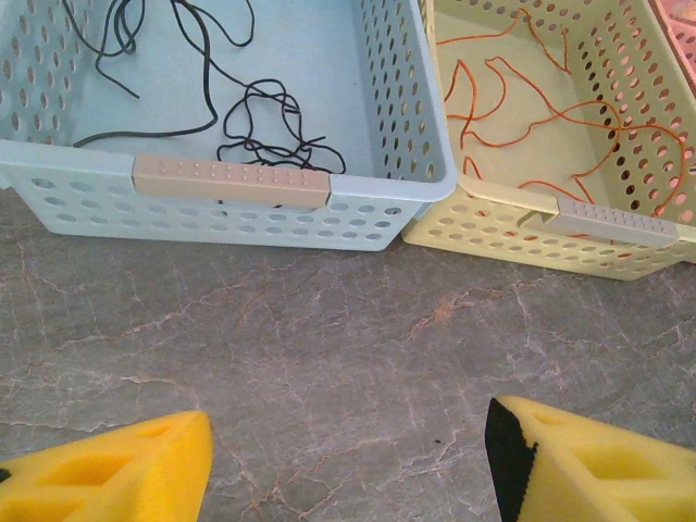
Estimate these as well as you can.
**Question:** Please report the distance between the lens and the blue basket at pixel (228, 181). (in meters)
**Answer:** The blue basket at pixel (228, 181) sits about 0.17 m away.

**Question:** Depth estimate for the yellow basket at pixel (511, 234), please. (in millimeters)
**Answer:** Close to 265 mm.

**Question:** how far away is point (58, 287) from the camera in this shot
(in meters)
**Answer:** Depth: 0.22 m.

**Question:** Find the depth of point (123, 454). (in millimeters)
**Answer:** Point (123, 454) sits about 70 mm away.

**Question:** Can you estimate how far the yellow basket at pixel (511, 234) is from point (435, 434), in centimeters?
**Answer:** roughly 13 cm

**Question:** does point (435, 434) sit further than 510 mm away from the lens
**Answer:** No.

